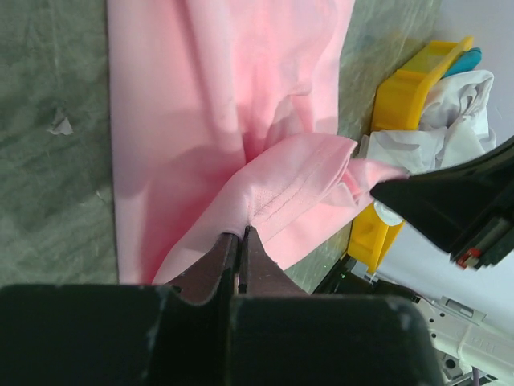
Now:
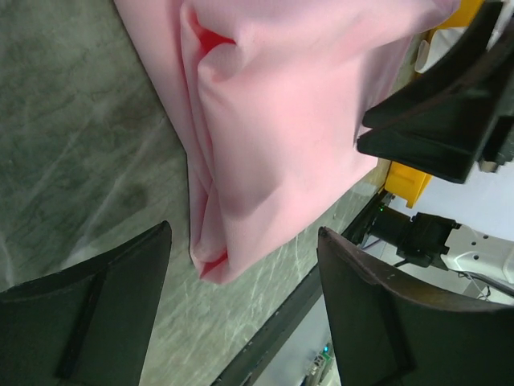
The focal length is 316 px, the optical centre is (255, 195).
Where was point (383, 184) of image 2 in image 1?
[346, 249]
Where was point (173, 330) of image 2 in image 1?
out of view
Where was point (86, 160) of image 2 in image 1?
out of view
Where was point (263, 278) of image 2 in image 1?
out of view
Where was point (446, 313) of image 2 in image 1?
on the gripper
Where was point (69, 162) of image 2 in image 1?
out of view
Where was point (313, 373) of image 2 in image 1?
out of view
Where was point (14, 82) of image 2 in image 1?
out of view
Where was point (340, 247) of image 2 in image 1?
on the gripper
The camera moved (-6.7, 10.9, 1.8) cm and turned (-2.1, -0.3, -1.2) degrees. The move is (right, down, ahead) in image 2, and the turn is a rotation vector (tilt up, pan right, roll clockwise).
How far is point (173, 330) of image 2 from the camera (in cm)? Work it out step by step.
In image 1: out of view, so can't triangulate
Depth ≈ 23.3 cm
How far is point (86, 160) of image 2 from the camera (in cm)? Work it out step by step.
In image 1: out of view, so can't triangulate
Depth ≈ 12.7 cm
